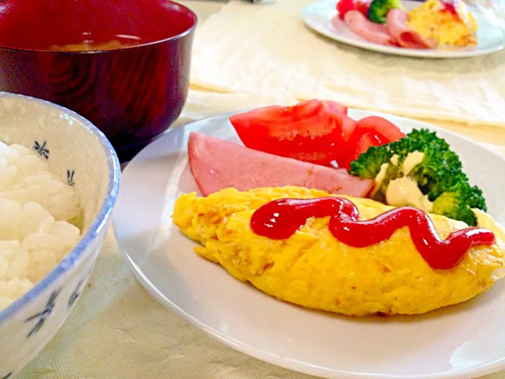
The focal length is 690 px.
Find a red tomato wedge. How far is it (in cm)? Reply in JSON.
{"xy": [298, 130], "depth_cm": 34.6}
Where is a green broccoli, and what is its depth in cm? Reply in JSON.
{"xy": [424, 174], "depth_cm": 30.7}
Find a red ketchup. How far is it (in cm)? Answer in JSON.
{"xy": [369, 231], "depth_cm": 25.7}
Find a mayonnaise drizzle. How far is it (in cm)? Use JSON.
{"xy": [406, 195], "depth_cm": 30.5}
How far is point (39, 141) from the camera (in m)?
0.245
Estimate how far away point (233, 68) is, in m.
0.461
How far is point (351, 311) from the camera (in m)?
0.248
